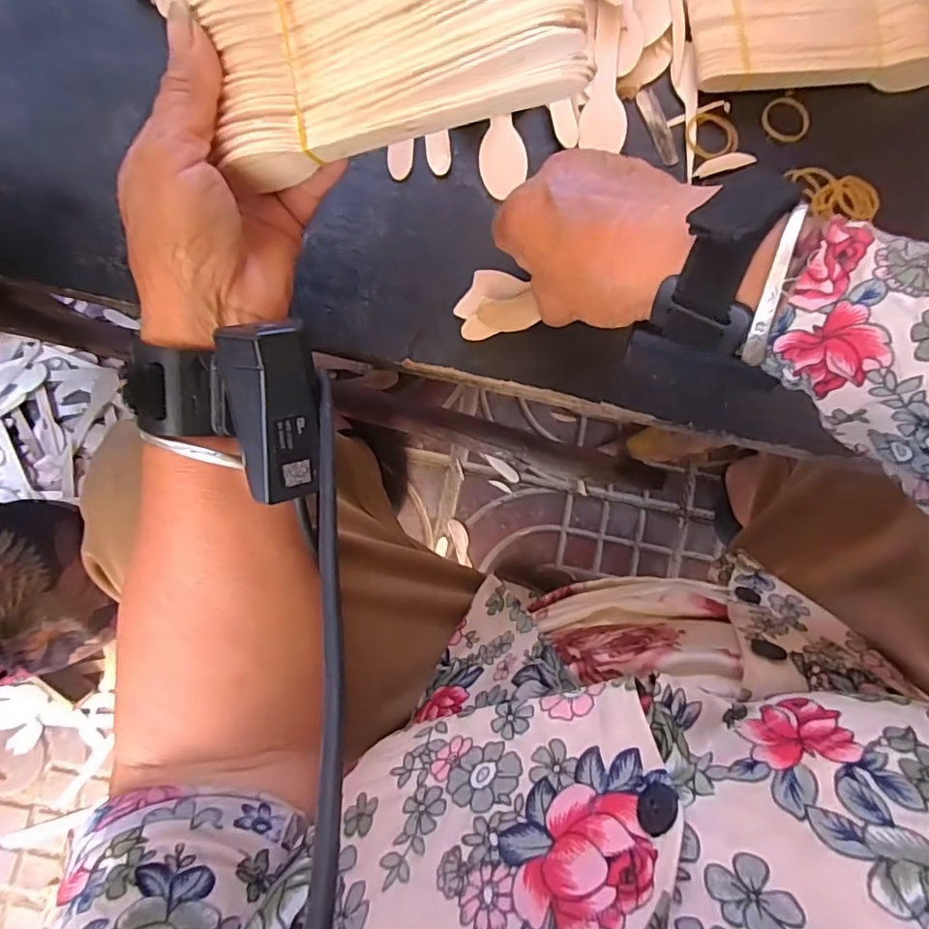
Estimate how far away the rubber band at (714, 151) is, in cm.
34.7
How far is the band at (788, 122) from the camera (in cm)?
35.7
